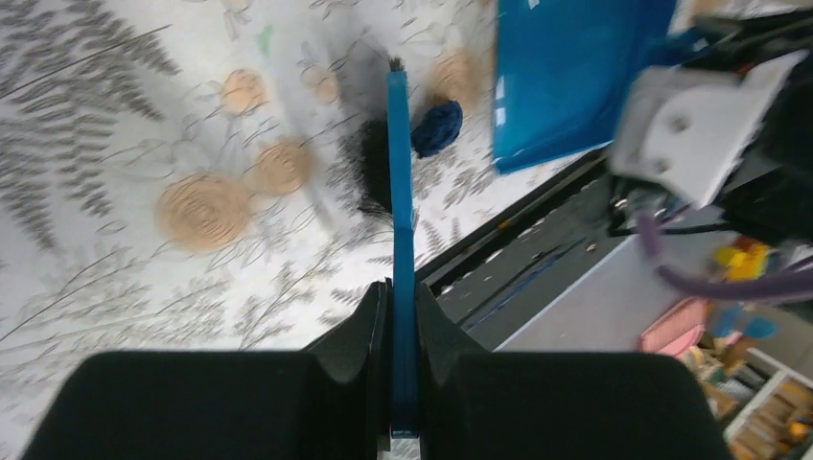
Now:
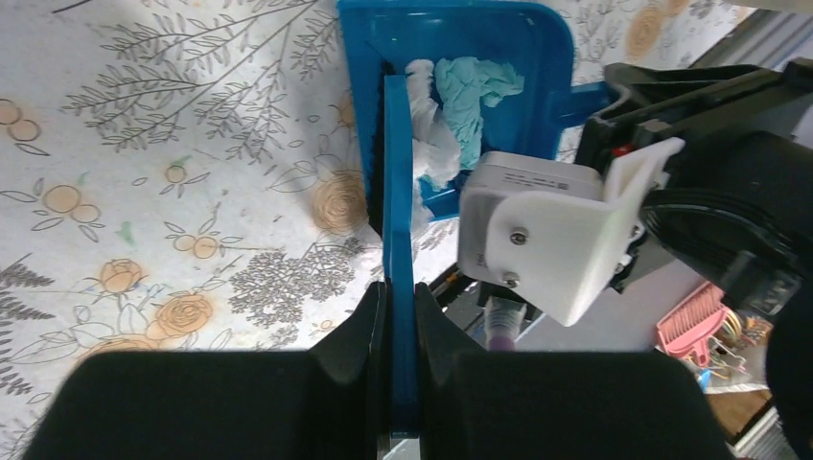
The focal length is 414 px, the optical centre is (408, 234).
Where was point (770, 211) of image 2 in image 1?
out of view
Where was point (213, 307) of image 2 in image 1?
[311, 170]
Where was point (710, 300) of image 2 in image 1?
[689, 315]
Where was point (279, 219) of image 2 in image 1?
hidden
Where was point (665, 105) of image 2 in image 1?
moved
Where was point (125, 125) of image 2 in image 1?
out of view
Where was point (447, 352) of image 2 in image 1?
on the gripper
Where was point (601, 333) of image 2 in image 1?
[603, 329]
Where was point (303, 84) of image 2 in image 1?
out of view
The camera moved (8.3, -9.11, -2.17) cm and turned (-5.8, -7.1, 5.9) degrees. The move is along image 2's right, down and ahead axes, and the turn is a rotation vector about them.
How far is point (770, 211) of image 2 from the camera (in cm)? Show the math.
Match in image 1: out of view, so can't triangulate
Estimated depth ~ 13.0 cm
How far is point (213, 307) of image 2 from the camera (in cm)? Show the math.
Match in image 1: (311, 170)
Lens distortion: small
Without the rotation = (311, 170) rotated by (5.8, 7.1, -5.9) degrees = (354, 136)
Shift in y = 136 - 307 = -171 px
Pixels from centre = 136 - 234 = -98 px
Depth = (focal length * move down - pixels from centre * move ahead) / shift = (414 * (-9.11) - (-98) * (-2.17)) / (-171) = (-3771.54 - 212.66) / (-171) = -3984.2 / (-171) = 23.3 cm
